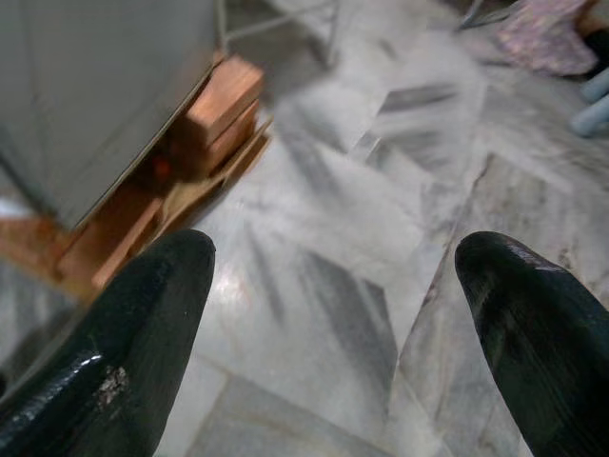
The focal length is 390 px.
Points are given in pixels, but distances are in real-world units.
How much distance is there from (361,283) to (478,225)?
1.388 feet

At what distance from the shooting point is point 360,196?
3.404ft

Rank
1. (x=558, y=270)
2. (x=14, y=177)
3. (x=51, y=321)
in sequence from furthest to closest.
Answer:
1. (x=51, y=321)
2. (x=14, y=177)
3. (x=558, y=270)

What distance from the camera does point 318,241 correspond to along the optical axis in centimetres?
94.7

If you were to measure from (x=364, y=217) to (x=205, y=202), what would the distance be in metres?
0.407

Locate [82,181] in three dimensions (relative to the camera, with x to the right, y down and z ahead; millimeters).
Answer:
(-322, -62, 558)

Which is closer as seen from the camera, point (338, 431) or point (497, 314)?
point (497, 314)

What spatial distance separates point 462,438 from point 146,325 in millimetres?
956

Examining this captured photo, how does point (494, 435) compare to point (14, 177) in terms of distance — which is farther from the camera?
point (494, 435)

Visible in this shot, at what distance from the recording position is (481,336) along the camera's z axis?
9.2 cm

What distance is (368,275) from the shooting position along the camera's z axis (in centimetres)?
93.8

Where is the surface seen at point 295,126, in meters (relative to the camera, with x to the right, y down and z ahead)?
(-0.024, -0.279, 1.095)

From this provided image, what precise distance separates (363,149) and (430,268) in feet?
1.271

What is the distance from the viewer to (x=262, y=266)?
2.903 feet

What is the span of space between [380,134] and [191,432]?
0.912 m

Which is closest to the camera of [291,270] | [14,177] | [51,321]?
[14,177]

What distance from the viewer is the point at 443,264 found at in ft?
3.300

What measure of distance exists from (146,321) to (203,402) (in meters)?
0.769

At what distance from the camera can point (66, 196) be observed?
540 mm

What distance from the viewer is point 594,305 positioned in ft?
0.215

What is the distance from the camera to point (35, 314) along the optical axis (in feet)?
2.395

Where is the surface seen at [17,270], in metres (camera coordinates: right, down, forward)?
(-0.564, 0.092, 0.756)
